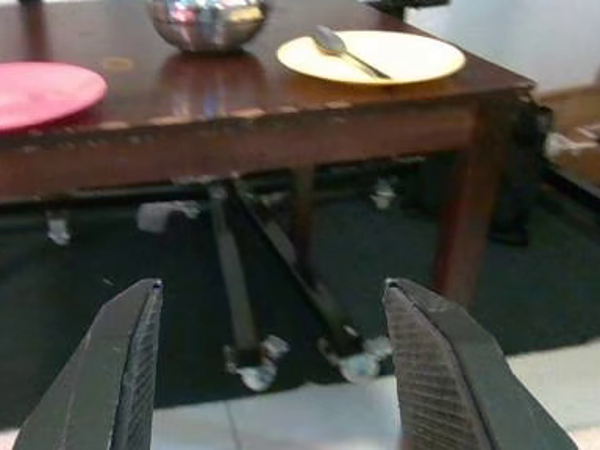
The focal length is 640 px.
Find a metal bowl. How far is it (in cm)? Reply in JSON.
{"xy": [208, 17], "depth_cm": 74.2}
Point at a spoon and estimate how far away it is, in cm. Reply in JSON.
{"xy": [330, 41], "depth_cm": 74.5}
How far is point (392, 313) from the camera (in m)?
0.10
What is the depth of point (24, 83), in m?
0.68
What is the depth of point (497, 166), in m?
0.69
